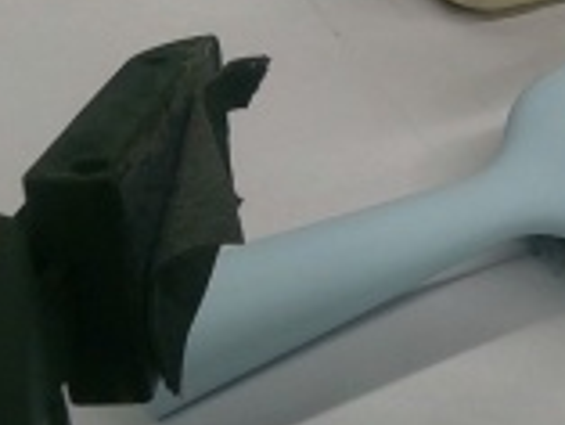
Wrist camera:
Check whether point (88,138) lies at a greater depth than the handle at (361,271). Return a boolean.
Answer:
False
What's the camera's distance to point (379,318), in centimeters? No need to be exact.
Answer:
20 cm
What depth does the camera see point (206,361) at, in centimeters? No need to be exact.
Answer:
17 cm
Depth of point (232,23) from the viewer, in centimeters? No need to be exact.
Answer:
29 cm
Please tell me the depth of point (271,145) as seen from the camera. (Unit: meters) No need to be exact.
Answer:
0.25 m
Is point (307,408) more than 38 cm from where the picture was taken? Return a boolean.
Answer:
False
